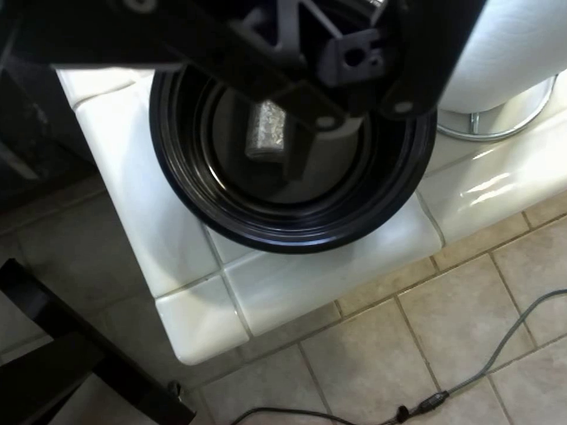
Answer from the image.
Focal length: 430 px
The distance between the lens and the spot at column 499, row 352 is 1274 mm.
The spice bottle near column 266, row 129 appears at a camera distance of 286 mm.
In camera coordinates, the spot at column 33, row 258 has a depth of 1148 mm.
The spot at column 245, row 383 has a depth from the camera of 1180 mm.
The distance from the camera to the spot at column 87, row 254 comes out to 1166 mm.
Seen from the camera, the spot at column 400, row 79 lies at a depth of 99 mm.
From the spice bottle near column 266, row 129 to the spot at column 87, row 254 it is 1043 mm.
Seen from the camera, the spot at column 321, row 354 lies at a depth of 1214 mm.
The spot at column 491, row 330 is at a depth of 1278 mm.
